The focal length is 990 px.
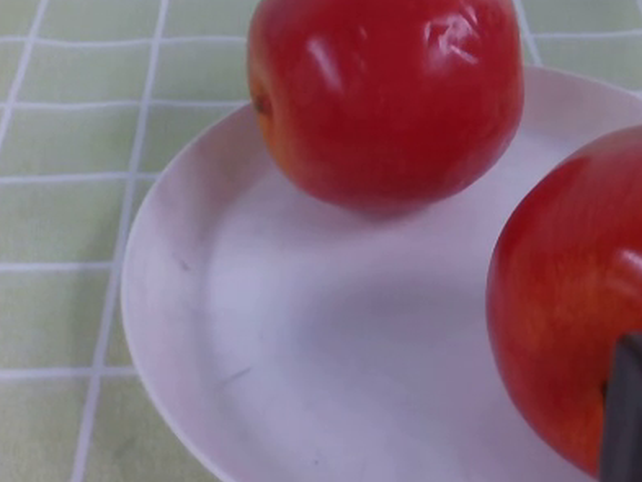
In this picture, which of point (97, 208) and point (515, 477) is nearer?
point (515, 477)

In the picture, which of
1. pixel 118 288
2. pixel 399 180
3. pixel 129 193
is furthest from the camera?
pixel 129 193

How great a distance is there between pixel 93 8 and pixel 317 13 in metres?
0.181

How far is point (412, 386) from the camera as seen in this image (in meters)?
0.260

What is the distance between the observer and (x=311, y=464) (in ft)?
0.800

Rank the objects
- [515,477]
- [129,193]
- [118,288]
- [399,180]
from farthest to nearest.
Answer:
[129,193] > [118,288] > [399,180] > [515,477]

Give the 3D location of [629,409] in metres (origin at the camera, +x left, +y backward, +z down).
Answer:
(-0.032, -0.104, 0.017)

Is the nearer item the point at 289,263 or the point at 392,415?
the point at 392,415

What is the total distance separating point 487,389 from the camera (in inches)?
10.22

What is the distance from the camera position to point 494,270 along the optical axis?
22.1 cm

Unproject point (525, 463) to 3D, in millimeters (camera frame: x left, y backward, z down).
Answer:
(-49, -244, 54)

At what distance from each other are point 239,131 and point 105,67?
85 millimetres

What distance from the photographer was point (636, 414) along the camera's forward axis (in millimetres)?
102

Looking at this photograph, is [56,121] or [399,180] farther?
[56,121]

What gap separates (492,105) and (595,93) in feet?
0.263

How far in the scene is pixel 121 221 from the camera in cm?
31.0

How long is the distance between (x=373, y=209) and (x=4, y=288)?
0.110 metres

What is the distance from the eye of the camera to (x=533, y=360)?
202mm

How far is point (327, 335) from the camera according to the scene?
0.894ft

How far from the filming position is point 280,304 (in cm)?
28.1

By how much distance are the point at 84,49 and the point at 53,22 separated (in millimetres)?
25

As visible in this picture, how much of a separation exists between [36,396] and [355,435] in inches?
3.33

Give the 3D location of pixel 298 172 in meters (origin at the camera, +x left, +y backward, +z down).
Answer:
(0.006, -0.271, -0.019)
